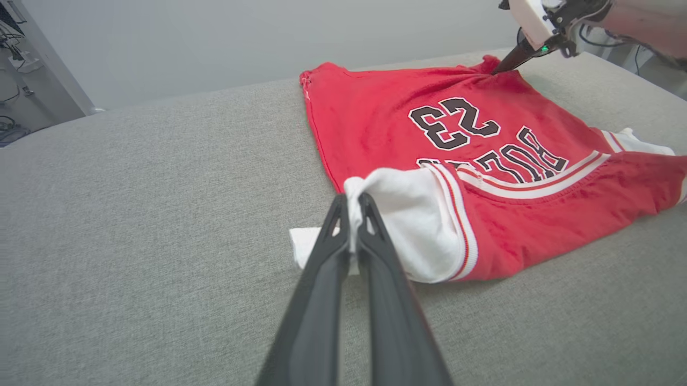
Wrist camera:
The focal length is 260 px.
The spot at x=69, y=57 closer than 30 inches to the lens?
a) Yes
b) No

a

Would you say the spot at x=308, y=22 or the spot at x=129, y=141 is farther from the camera?
a) the spot at x=129, y=141
b) the spot at x=308, y=22

b

What's the distance from my viewpoint to the spot at x=134, y=223?
a) 56.9 inches
b) 30.3 inches
c) 8.6 inches
d) 16.1 inches

c

Could you figure out which of the spot at x=607, y=218 and the spot at x=399, y=54 is farther away?
a) the spot at x=399, y=54
b) the spot at x=607, y=218

a

Looking at this photo, what's the depth of the spot at x=481, y=83?
a) 14.0 inches
b) 6.4 inches

a

How long would a straight line from the spot at x=69, y=57 to the spot at x=607, y=218 be?
a) 17.9 inches
b) 9.6 inches
c) 33.4 inches

c

Measure how far the spot at x=134, y=223 and the spot at x=481, y=83 are from each other.
a) 33.0 inches
b) 16.8 inches

b

